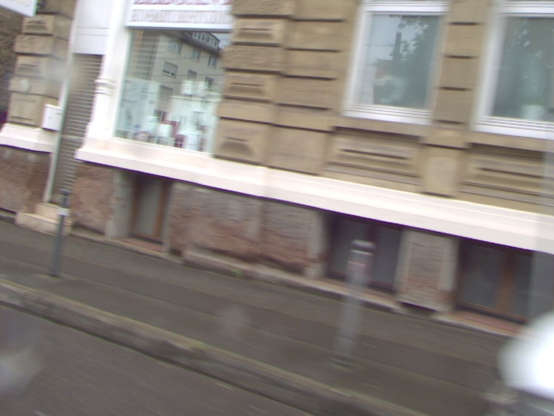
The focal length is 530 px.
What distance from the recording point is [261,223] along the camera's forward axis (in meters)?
6.61

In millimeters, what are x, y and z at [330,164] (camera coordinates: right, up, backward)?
(657, 506, -6351)

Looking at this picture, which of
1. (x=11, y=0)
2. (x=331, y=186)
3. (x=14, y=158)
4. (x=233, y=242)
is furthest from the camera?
(x=14, y=158)

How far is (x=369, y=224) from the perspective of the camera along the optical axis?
6381 millimetres

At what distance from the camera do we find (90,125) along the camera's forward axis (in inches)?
329

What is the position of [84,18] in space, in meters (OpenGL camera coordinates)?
(-3.19, 3.05, -8.92)

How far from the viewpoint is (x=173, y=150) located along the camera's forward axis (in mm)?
7769

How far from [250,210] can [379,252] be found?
1665mm

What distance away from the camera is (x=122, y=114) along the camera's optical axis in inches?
336

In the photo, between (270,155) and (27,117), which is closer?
(270,155)

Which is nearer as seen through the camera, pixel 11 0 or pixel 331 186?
pixel 331 186

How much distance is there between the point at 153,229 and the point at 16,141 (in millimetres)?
2915

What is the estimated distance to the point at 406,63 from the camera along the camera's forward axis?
624 cm

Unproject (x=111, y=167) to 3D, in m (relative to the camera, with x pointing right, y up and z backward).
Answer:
(-2.48, 0.59, -8.10)

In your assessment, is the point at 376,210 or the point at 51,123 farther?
the point at 51,123

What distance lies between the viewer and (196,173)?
7.19 m

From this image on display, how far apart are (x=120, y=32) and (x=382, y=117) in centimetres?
454

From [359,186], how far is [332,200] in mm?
360

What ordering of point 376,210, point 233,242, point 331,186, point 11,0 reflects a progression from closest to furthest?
1. point 376,210
2. point 331,186
3. point 233,242
4. point 11,0

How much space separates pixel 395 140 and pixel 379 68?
112cm

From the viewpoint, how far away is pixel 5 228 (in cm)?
874

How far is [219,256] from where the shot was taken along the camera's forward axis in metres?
6.91

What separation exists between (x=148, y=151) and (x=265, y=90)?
7.70ft
